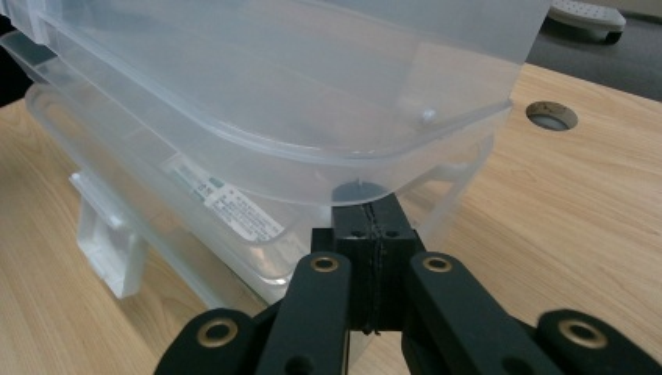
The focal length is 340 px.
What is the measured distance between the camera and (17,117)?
0.42 metres

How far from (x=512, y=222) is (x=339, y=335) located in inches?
10.51

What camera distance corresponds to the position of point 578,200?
11.23 inches

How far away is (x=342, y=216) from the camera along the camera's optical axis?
9.6cm

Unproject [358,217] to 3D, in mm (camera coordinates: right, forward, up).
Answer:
(8, 95, -9)

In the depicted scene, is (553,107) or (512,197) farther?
(553,107)

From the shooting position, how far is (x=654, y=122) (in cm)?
33.8

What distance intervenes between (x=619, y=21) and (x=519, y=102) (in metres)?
1.56

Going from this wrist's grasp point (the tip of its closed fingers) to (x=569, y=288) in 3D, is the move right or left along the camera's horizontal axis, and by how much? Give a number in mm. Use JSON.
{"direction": "right", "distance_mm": 160}

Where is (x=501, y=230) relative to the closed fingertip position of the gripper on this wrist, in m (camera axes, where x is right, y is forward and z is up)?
(0.129, 0.160, -0.028)

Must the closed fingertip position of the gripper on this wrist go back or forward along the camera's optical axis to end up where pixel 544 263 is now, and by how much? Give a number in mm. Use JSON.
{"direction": "forward", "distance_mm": 139}

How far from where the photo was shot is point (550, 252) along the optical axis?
257 mm

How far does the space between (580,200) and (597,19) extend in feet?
5.38

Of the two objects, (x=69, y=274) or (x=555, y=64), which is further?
(x=555, y=64)

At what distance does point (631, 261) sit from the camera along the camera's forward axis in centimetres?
24.7

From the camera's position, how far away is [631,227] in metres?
0.27

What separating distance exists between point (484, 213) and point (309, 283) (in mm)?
254

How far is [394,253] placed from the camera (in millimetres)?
83

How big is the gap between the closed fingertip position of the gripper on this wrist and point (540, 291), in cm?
20.0

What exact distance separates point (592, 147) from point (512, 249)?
0.15m

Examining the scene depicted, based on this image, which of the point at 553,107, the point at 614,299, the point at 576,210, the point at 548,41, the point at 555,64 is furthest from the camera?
the point at 548,41

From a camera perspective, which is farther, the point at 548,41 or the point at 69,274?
the point at 548,41

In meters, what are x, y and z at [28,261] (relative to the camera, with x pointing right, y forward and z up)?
(-0.254, 0.284, -0.063)

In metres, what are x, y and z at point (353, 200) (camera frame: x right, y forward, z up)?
(0.008, 0.111, -0.004)

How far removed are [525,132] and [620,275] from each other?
15.7 cm

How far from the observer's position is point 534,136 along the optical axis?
33.8 cm

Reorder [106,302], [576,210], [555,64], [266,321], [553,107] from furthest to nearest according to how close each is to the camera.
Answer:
[555,64] → [553,107] → [576,210] → [106,302] → [266,321]
